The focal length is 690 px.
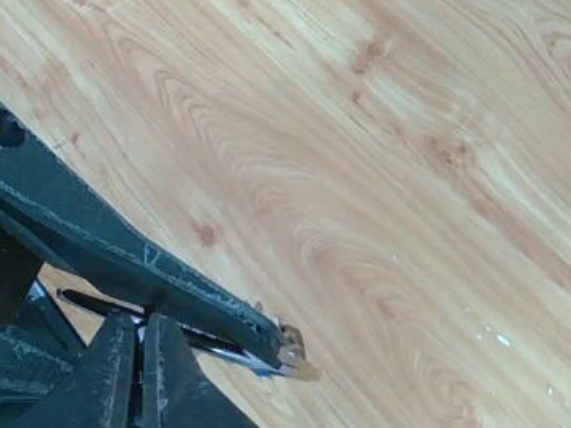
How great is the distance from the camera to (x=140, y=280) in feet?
0.504

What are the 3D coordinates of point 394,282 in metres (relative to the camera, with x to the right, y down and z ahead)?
(0.068, 0.045, 0.470)

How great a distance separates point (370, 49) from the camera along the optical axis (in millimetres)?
514

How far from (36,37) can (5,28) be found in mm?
31

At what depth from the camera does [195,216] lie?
1.609ft

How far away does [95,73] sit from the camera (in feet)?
1.727

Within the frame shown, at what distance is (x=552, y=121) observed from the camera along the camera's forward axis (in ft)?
1.611

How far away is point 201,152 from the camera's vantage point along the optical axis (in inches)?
19.81

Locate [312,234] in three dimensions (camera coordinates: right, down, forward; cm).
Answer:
(1.6, 1.4, 48.2)

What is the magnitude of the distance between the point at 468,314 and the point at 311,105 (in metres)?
0.175

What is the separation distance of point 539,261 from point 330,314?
13.1 cm

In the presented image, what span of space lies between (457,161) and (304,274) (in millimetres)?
124

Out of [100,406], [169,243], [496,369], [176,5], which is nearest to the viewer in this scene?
[100,406]

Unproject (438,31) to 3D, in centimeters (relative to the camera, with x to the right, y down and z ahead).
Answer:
(10.1, -12.5, 51.4)

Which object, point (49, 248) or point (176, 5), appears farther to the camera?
point (176, 5)

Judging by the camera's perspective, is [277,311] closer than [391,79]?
Yes

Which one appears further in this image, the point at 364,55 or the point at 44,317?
the point at 364,55

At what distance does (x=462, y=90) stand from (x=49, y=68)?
306mm

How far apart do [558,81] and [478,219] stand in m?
0.106

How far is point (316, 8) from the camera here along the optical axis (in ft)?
1.724

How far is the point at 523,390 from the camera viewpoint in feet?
1.471

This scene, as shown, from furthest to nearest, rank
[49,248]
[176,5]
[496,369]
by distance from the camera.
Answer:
[176,5]
[496,369]
[49,248]

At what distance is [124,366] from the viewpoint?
0.349ft
